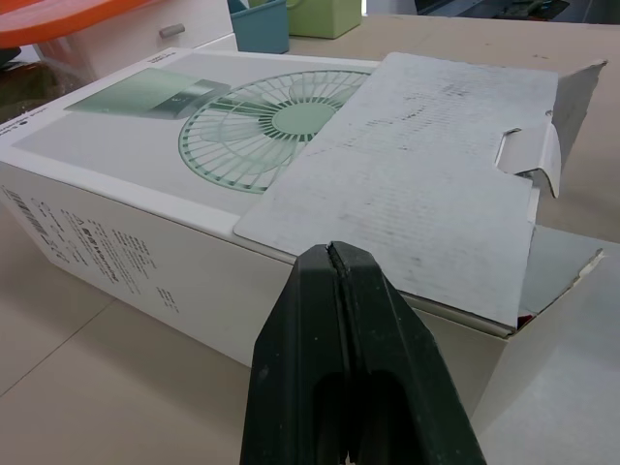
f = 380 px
Operator: Could you figure out which of the spot at (x=316, y=141) and the spot at (x=268, y=334) is farther away?
A) the spot at (x=268, y=334)
B) the spot at (x=316, y=141)
Robot: B
Operator: Range to the spot at (x=139, y=148)?
A) 267 mm
B) 102 mm
C) 165 mm
D) 63 mm
Robot: C
Operator: How far away does the spot at (x=326, y=288) sit from the point where this was shot?
A) 173 mm
B) 113 mm
C) 73 mm
D) 266 mm
Robot: C
Operator: distance camera the spot at (x=186, y=15)
A) 150 mm
B) 386 mm
C) 241 mm
D) 620 mm
Robot: B
Operator: Find the distance between the spot at (x=29, y=405) and the camera.
A) 169 mm
B) 323 mm
Robot: A
Operator: How far apart are the spot at (x=326, y=288) and the spot at (x=268, y=334) in real space, point to point? Measure in mm. Roughly is fine.
Robot: 14 mm
Operator: At what distance from the camera does the spot at (x=279, y=254) appear?
A) 161 mm
B) 111 mm
Robot: B
Operator: How far is the spot at (x=316, y=141) from the spot at (x=186, y=15)?
A) 191 mm
B) 327 mm
Robot: B
